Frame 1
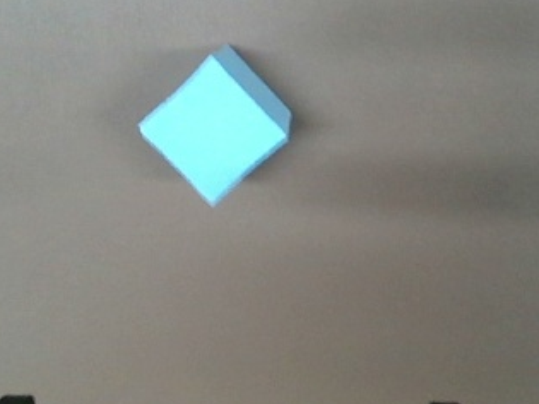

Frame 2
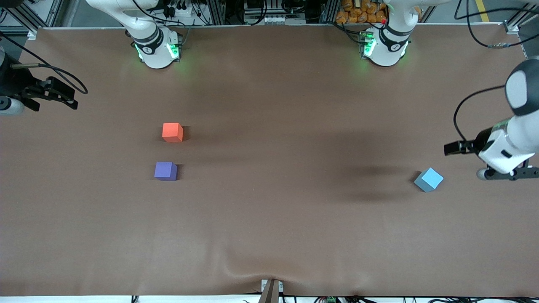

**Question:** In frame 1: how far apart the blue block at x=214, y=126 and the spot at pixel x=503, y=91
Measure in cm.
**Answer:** Roughly 17.9 cm.

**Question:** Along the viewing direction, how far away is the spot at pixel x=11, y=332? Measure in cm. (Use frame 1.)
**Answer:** Roughly 48.0 cm.

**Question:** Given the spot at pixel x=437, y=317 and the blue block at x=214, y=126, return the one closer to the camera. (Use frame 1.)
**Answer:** The blue block at x=214, y=126.

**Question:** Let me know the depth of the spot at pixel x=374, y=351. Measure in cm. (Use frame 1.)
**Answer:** Roughly 46.3 cm.

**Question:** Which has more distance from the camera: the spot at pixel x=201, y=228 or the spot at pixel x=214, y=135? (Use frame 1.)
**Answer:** The spot at pixel x=201, y=228.

